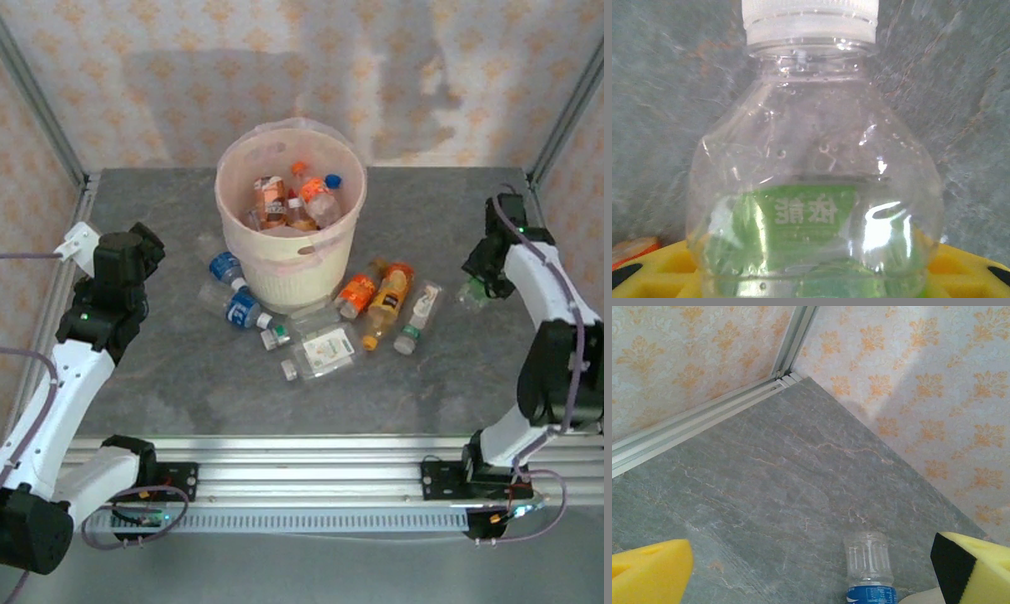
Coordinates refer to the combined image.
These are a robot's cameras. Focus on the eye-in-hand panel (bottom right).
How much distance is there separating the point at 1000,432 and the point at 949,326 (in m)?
0.21

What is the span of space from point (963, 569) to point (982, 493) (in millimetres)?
538

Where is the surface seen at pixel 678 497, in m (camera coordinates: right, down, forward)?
(-0.173, 0.056, 0.326)

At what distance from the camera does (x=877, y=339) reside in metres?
0.47

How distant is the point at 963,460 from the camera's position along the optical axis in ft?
1.62

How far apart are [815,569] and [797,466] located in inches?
6.70

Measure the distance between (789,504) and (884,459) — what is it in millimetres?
261

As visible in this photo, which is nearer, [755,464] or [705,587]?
[705,587]

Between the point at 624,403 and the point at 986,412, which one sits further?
the point at 986,412

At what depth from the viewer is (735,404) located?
47.0 centimetres

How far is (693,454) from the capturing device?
1.205 feet

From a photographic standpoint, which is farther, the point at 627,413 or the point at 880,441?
the point at 880,441

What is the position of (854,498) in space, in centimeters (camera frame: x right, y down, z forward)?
(8.4, 7.8, 44.7)

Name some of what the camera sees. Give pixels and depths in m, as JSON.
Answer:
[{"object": "blue-label bottle", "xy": [871, 570], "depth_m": 0.320}]

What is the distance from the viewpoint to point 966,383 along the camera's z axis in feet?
1.40

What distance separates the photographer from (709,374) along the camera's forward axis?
0.44 meters

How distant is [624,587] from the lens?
0.207ft

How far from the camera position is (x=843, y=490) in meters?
0.45
